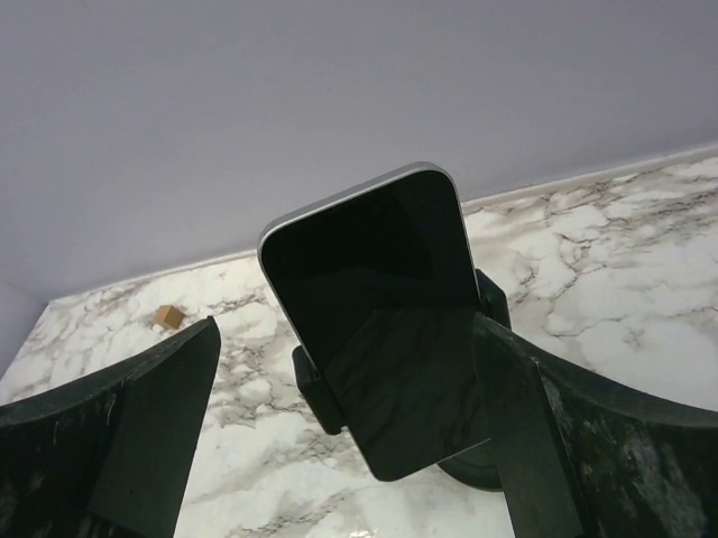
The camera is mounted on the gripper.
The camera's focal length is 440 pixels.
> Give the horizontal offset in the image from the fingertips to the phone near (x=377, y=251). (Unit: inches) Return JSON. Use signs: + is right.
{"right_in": 0.5}
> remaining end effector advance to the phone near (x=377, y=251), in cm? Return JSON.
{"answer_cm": 2.1}
